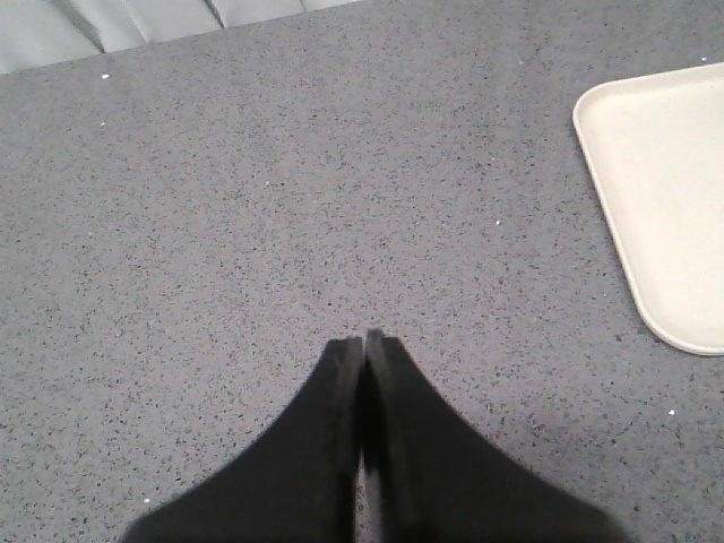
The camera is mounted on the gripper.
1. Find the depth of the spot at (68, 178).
51.4 centimetres or so.
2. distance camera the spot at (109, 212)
It's roughly 47.8 centimetres from the lens.
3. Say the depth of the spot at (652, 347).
Close to 32.3 centimetres.
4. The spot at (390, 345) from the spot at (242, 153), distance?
~40.1 centimetres
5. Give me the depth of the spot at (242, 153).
Depth: 48.6 centimetres.
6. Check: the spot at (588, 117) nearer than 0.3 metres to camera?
No.
